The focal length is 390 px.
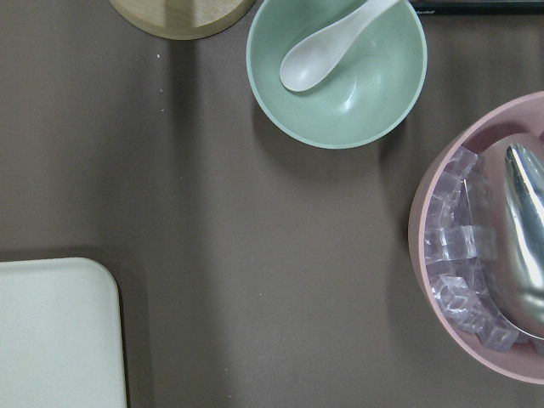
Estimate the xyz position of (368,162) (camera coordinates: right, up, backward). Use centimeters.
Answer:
(8.5, 3.6, -35.0)

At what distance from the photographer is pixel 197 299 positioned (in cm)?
35.0

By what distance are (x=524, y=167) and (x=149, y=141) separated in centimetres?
29.5

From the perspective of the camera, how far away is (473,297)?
290 millimetres

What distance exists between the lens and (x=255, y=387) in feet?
1.16

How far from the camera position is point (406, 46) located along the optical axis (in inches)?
11.99

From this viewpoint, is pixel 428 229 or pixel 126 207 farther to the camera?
pixel 126 207

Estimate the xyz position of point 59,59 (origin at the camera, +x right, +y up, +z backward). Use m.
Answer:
(-0.184, 0.124, -0.339)

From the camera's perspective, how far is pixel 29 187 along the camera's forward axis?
1.121 ft

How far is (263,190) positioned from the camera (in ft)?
1.14

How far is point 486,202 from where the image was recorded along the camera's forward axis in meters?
0.30

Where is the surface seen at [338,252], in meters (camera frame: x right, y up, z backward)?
(0.059, -0.044, -0.353)

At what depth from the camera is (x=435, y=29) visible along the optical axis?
347 millimetres

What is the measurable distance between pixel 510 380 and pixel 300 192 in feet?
0.86

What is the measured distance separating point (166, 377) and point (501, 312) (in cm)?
28.1

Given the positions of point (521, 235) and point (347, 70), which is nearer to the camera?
point (521, 235)

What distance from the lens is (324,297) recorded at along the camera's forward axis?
1.160 ft

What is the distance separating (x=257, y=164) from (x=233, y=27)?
0.12 m

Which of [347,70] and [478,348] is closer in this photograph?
[478,348]

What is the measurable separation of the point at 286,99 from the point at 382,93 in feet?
0.26

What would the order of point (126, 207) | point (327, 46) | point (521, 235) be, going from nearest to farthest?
point (521, 235), point (327, 46), point (126, 207)

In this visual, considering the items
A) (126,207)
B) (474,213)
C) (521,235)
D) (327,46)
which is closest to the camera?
(521,235)

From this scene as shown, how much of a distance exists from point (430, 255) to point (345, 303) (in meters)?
0.09
